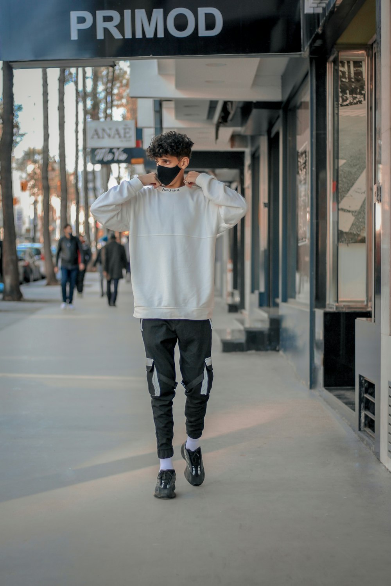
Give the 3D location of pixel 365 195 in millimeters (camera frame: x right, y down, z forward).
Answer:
(1625, -931, 6992)

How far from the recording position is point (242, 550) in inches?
127

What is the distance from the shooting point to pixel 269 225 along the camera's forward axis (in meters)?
11.7

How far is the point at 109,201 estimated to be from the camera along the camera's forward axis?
3.98 m

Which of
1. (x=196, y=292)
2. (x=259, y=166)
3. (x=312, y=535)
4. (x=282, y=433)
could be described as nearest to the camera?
(x=312, y=535)

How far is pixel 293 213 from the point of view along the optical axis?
9195 mm

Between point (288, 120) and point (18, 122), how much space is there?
56.5 feet

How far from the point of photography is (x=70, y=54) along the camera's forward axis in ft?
19.9

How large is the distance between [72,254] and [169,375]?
14.1 m

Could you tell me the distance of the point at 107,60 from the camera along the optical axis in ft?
19.9

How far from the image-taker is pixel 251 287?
1434 centimetres

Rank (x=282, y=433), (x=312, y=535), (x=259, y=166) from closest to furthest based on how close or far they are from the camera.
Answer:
(x=312, y=535) → (x=282, y=433) → (x=259, y=166)

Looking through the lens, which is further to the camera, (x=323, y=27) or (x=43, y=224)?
(x=43, y=224)

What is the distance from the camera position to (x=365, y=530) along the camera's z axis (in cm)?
349

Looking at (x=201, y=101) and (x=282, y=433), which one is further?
(x=201, y=101)

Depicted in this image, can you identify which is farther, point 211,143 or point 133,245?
point 211,143

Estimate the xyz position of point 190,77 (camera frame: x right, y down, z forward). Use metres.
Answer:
(-0.07, -2.81, 9.55)

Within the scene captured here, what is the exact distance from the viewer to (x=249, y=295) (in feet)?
47.9

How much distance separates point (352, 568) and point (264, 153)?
1010 cm

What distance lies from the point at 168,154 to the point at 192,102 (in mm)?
8474

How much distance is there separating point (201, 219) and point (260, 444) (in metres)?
1.84

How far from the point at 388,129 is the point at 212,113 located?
30.3 feet

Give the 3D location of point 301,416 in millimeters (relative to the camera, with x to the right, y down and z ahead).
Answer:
(872, 1020, 6039)
